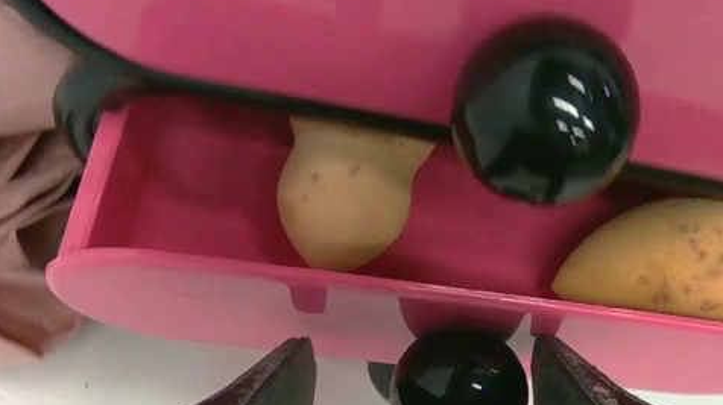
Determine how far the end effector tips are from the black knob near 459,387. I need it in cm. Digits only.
1.8
